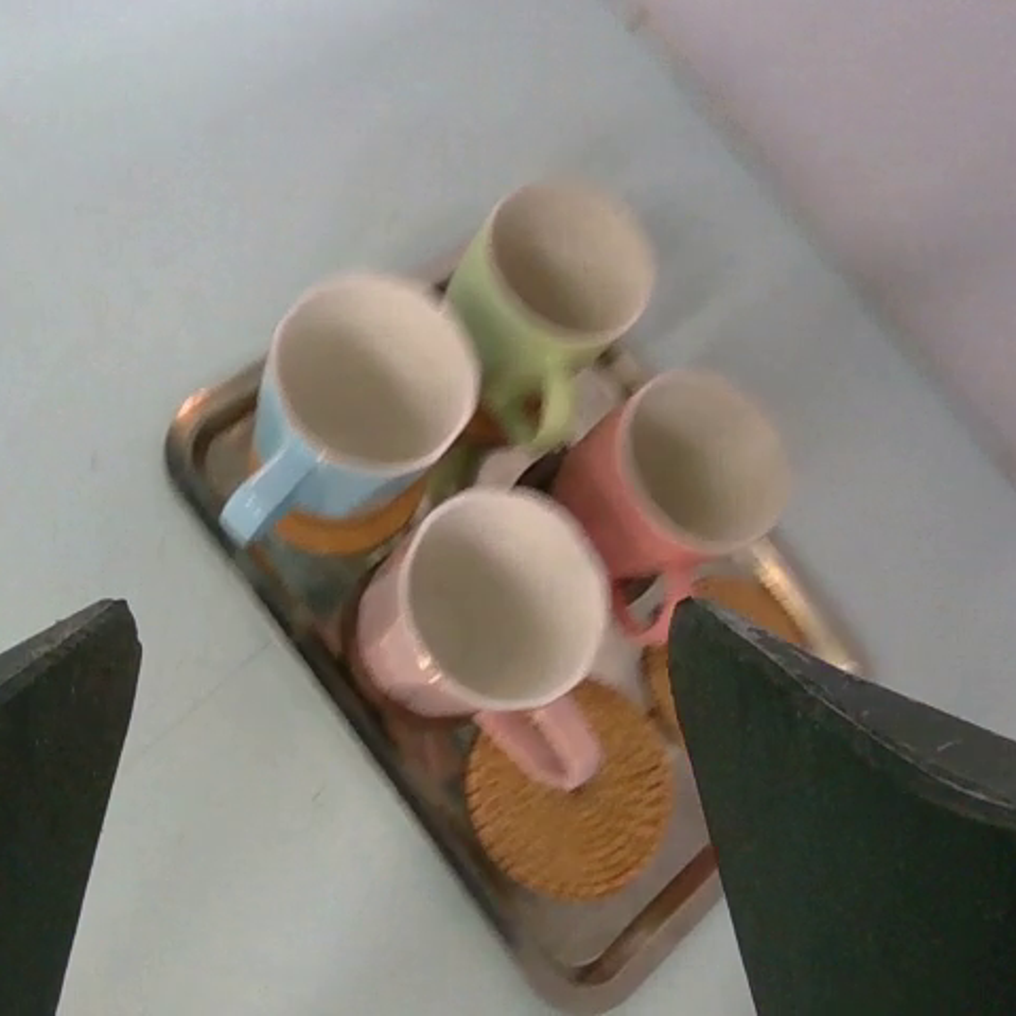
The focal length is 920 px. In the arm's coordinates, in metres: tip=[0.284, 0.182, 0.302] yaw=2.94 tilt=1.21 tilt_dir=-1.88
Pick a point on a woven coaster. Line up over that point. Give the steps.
Woven coaster: at (573, 841)
Where the gripper would land: (240, 738)
Gap right in the image ≈ 0.160 m
Gap up in the image ≈ -0.046 m
Image right, in the arm's axes = (cos(yaw), sin(yaw)) = (cos(2.94), sin(2.94)) = (-0.980, 0.200)
Image up, in the arm's axes = (-sin(yaw), cos(yaw)) = (-0.200, -0.980)
Move = gap right × image right + gap up × image up = 0.160 × (-0.980, 0.200) + (-0.046) × (-0.200, -0.980) = (-0.148, 0.077) m
New position = tip + move = (0.284, 0.182) + (-0.148, 0.077) = (0.136, 0.259) m
Distance to move = √((-0.148)² + 0.077²) = 0.167 m
Lined up to begin with (within 0.02 m)? 0.167 ≥ 0.02, so no
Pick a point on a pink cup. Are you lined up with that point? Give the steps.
Pink cup: at (675, 476)
Where the gripper would land: (240, 738)
Gap right in the image ≈ 0.187 m
Gap up in the image ≈ 0.116 m
Image right, in the arm's axes = (cos(yaw), sin(yaw)) = (cos(2.94), sin(2.94)) = (-0.980, 0.200)
Image up, in the arm's axes = (-sin(yaw), cos(yaw)) = (-0.200, -0.980)
Move = gap right × image right + gap up × image up = 0.187 × (-0.980, 0.200) + 0.116 × (-0.200, -0.980) = (-0.206, -0.076) m
New position = tip + move = (0.284, 0.182) + (-0.206, -0.076) = (0.078, 0.106) m
Distance to move = √((-0.206)² + (-0.076)²) = 0.220 m
Lined up (within 0.02 m)? 0.220 ≥ 0.02, so no
